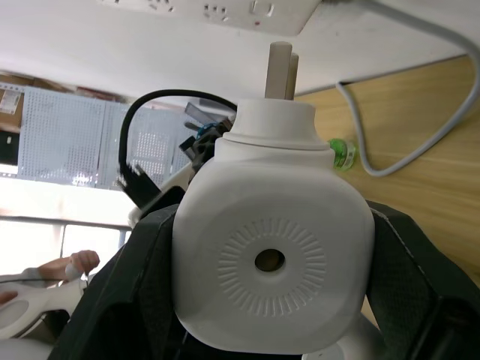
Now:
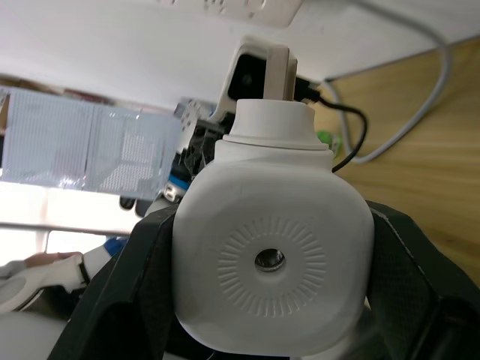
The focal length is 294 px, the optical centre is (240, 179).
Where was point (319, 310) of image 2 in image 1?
moved
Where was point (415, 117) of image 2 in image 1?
[442, 131]
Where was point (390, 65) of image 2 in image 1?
[413, 70]
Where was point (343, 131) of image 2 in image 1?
[359, 140]
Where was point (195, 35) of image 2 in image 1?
[202, 38]
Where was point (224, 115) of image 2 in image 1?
hidden
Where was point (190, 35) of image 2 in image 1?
[196, 38]
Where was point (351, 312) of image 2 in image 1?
on the gripper
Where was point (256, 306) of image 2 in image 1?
moved
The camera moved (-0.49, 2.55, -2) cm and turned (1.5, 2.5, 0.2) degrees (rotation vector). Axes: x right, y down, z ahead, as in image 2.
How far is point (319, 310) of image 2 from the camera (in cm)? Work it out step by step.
Match in image 1: it moved, so can't triangulate
Depth: about 8.3 cm
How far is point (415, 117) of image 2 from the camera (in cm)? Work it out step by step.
Match in image 1: (442, 131)
Lens distortion: small
With the camera's turn undone = (442, 131) rotated by (-1.5, -2.5, -0.2) degrees = (423, 139)
Shift in y = 139 - 117 = 22 px
Pixels from centre = 139 - 179 = -40 px
Depth = (focal length * move down - pixels from centre * move ahead) / shift = (294 * 2.55 - (-40) * (-2)) / 22 = (749.7 - 80) / 22 = 669.7 / 22 = 30.4 cm
